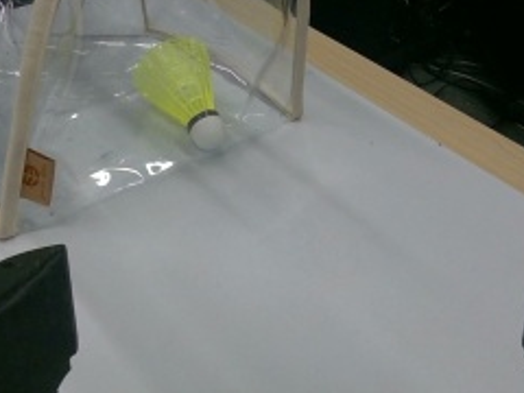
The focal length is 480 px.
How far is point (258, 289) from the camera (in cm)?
27.8
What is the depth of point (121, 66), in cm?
42.6
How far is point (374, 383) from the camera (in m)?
0.245
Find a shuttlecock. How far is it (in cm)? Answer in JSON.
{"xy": [171, 75], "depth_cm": 35.5}
